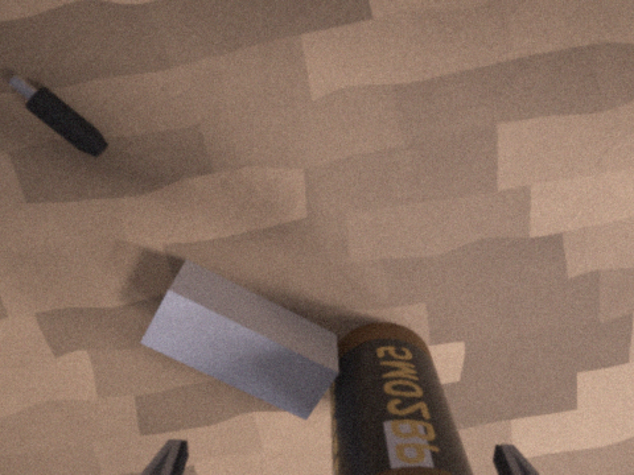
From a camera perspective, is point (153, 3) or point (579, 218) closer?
point (153, 3)

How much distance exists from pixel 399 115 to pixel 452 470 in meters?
0.14

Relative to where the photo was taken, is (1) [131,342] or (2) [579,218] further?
(1) [131,342]

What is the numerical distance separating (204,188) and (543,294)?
16.4cm

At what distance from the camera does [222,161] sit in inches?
9.31

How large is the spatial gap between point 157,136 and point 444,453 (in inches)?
6.55

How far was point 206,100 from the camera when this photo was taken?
22.8cm

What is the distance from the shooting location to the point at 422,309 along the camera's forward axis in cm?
26.1

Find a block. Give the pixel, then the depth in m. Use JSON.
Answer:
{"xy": [245, 341], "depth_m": 0.229}

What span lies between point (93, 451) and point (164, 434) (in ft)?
0.13

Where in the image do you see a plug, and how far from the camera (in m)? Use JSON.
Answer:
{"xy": [61, 118], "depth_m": 0.219}

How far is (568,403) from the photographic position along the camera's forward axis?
27.8 centimetres

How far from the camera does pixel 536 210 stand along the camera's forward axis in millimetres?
244

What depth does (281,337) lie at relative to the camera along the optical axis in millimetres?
236

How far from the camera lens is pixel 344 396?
22.5 centimetres

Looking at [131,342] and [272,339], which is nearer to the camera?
[272,339]

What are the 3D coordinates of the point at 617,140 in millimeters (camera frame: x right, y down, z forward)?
(128, -41, 233)

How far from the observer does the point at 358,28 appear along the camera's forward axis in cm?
21.8

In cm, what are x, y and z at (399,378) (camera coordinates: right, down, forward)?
(3.3, 5.6, 22.0)
